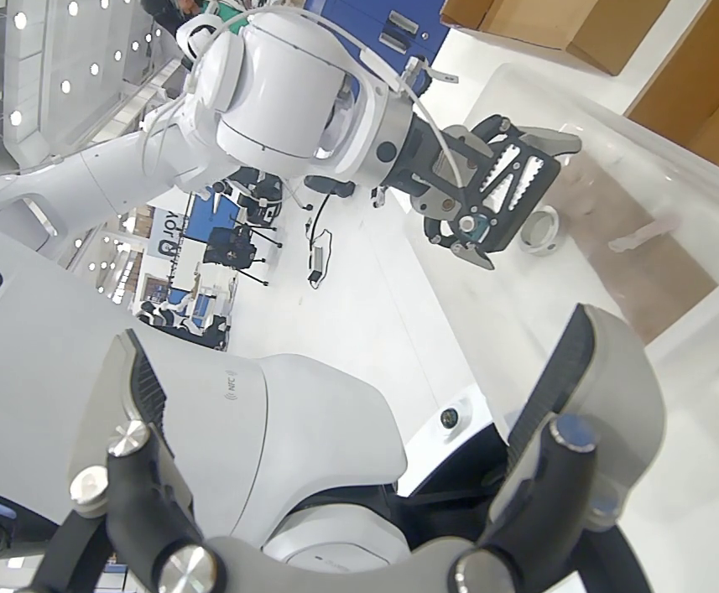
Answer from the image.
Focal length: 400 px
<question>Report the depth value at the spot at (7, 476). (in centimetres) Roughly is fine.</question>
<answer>25 centimetres</answer>
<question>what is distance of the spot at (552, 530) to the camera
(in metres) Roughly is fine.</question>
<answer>0.07 metres</answer>
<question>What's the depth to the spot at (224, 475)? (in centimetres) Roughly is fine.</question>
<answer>36 centimetres</answer>
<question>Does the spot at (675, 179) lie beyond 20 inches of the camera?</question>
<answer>No</answer>
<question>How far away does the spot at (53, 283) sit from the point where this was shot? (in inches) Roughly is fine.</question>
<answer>13 inches</answer>
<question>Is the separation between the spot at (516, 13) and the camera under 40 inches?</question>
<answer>Yes</answer>
